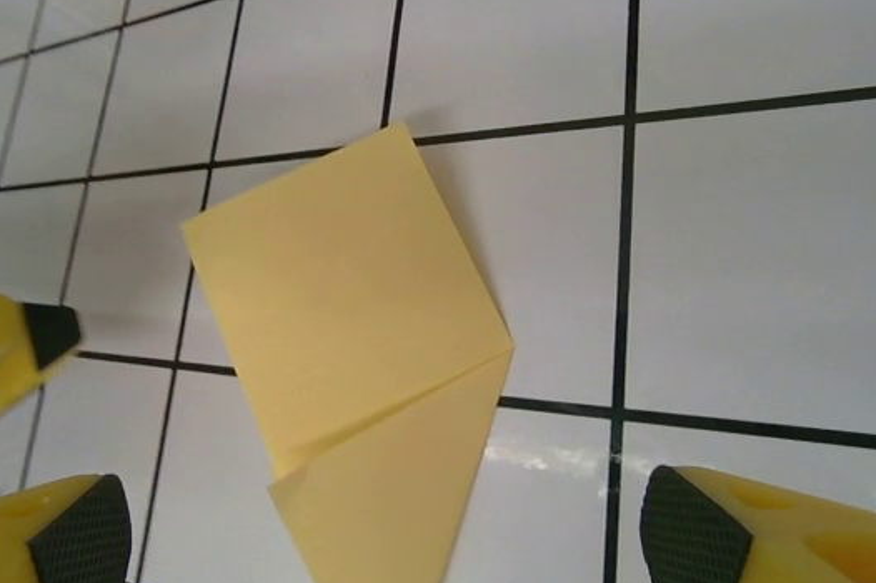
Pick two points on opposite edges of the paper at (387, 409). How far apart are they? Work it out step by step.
Real size ≈ 14.9 cm
Opposite edges: (283, 177), (451, 551)
Size in the image = √((451 − 283)² + (551 − 177)²) = 410 px
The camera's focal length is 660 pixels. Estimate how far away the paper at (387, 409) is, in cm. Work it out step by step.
Depth = focal length × real size ÷ size in the image = 660 × 14.9 ÷ 410 = 24.0 cm
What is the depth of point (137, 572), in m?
0.29
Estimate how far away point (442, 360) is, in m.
0.24
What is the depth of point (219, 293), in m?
0.25
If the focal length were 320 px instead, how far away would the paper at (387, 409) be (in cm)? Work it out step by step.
Depth = focal length × real size ÷ size in the image = 320 × 14.9 ÷ 410 = 11.6 cm
